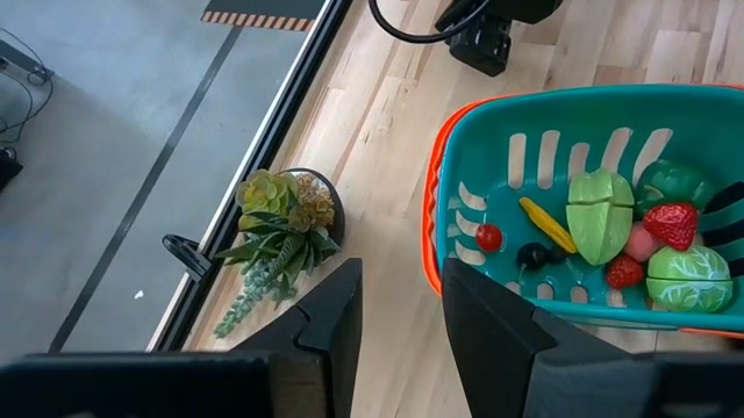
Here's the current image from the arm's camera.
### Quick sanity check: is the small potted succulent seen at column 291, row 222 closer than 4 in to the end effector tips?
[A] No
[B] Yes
[A]

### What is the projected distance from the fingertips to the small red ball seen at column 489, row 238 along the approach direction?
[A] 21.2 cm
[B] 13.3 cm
[A]

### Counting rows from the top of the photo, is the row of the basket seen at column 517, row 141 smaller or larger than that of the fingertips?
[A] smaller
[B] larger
[A]

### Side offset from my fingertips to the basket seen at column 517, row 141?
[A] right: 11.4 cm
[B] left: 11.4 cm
[A]

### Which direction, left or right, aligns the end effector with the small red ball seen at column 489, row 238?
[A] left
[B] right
[B]

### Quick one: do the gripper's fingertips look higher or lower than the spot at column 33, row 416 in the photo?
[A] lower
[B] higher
[B]

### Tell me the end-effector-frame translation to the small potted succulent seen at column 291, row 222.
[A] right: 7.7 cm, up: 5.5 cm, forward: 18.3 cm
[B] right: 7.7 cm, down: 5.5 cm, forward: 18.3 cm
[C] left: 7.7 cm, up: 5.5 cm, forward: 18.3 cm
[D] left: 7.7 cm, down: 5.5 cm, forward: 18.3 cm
[D]

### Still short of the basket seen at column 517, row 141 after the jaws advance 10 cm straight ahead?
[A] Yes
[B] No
[A]

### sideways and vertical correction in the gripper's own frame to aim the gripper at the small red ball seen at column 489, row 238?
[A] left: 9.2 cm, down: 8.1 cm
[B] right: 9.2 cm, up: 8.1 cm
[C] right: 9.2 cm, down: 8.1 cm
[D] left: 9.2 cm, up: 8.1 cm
[C]

